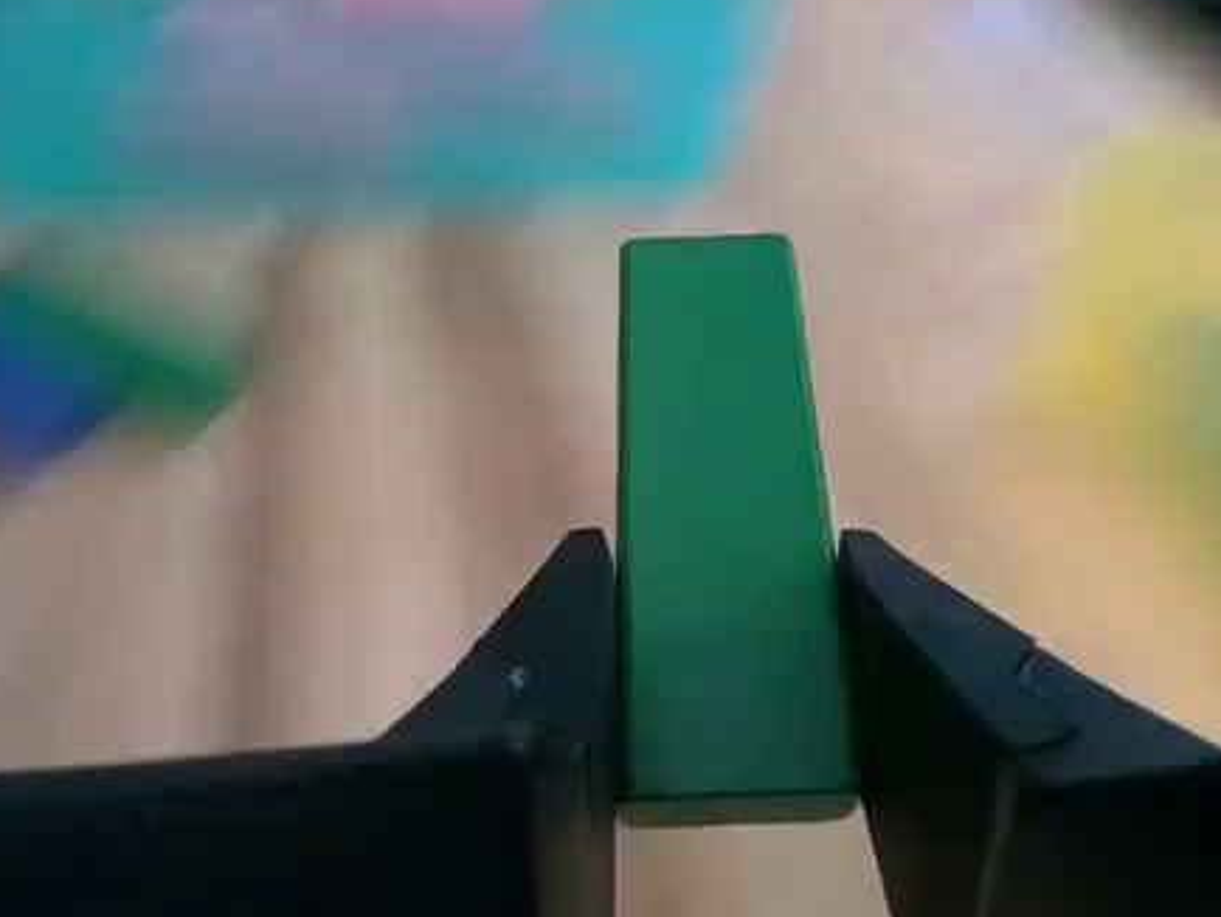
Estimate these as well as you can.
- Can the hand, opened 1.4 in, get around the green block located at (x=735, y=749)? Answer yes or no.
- Yes.
